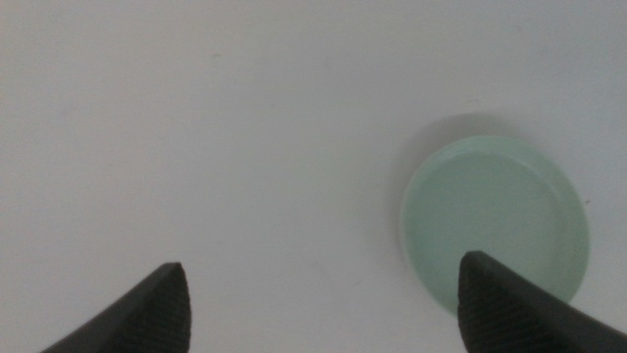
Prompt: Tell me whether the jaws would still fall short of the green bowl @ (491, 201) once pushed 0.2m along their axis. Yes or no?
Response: yes

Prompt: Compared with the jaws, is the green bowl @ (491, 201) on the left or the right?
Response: right

